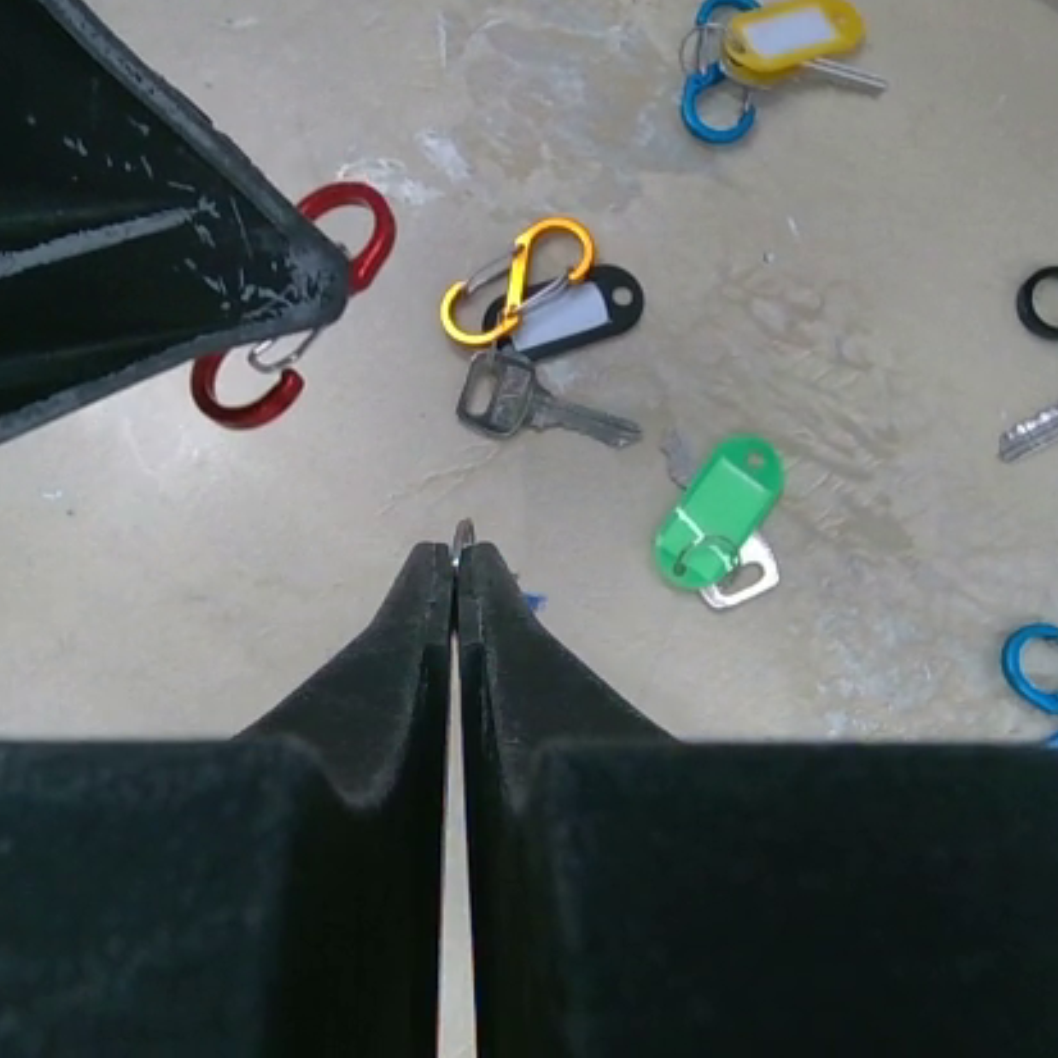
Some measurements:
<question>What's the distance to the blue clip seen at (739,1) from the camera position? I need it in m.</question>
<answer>0.311 m</answer>
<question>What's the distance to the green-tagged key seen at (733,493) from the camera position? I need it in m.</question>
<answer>0.284 m</answer>
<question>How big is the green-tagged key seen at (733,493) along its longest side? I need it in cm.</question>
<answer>5.0 cm</answer>
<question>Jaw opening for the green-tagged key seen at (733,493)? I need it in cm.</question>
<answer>2.1 cm</answer>
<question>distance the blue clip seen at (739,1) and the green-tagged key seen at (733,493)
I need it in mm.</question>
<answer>155 mm</answer>
